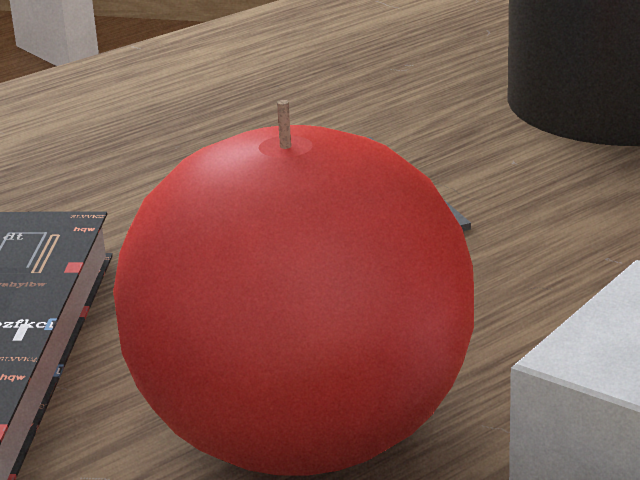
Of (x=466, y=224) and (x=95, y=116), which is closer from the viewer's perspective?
(x=466, y=224)

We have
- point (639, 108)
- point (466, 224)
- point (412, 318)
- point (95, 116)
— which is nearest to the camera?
point (412, 318)

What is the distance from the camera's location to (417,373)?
310mm

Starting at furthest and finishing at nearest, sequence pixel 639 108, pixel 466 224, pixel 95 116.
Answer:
pixel 95 116, pixel 639 108, pixel 466 224

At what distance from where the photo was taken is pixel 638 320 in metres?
0.299

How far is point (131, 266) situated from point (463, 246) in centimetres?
7.2

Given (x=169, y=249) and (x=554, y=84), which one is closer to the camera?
(x=169, y=249)

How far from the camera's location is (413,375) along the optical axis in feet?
1.014

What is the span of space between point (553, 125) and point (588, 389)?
0.766 feet

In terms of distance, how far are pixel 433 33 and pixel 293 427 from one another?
31.8 centimetres

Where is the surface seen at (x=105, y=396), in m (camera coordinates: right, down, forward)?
(-0.053, 0.039, 0.372)

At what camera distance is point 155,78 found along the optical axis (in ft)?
1.854

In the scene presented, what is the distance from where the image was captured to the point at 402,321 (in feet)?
0.995

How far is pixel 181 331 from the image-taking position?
11.96 inches

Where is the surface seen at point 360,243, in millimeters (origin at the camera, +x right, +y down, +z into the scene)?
(8, 1, 301)

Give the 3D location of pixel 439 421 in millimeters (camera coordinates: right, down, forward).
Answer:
(28, 43, 356)

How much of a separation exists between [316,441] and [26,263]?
13.0 centimetres

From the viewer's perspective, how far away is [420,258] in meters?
0.308

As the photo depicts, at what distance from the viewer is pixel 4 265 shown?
15.94 inches

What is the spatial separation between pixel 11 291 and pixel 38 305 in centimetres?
1.2

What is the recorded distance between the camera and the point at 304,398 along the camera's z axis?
301mm

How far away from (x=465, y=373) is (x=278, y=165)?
91 millimetres
